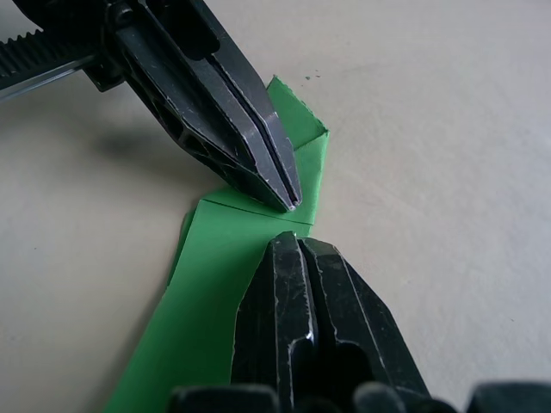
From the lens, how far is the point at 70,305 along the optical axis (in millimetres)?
91

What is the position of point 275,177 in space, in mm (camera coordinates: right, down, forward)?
(0, -8, 103)

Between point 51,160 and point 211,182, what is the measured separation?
56mm

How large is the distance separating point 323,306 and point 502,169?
10.3cm

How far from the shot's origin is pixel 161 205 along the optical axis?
0.112 metres

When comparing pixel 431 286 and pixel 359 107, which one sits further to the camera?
pixel 359 107

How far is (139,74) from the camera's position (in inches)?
3.80

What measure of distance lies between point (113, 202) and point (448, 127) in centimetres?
12.9

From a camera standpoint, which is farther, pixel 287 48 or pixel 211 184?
pixel 287 48

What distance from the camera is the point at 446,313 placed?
9.6cm

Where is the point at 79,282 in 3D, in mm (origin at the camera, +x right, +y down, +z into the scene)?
(-56, 22, 95)

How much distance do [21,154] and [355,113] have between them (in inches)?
4.85

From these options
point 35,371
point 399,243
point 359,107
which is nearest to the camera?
point 35,371

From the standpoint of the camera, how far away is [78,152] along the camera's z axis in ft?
0.391

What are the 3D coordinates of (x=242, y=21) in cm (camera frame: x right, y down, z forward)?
(-1.6, -8.9, 16.2)

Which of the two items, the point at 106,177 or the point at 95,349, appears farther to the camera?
the point at 106,177

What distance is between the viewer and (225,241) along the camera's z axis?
0.347 feet

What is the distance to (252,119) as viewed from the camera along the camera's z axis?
10.2 cm

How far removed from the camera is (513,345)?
9.2 cm

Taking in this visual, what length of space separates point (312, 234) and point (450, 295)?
4.5 centimetres

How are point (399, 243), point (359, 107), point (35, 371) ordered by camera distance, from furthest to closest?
1. point (359, 107)
2. point (399, 243)
3. point (35, 371)

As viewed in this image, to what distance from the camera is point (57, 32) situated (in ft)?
0.322

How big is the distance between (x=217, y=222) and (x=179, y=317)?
31 mm
